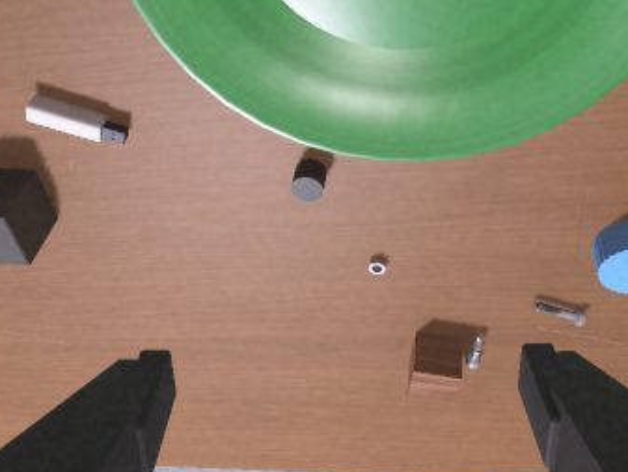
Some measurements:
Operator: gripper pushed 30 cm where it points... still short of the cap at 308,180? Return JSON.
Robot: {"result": false}
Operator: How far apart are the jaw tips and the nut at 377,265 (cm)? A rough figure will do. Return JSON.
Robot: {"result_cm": 30}
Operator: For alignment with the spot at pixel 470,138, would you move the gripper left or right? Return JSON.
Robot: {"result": "right"}
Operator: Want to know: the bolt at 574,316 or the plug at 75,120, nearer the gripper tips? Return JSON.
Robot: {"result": "plug"}
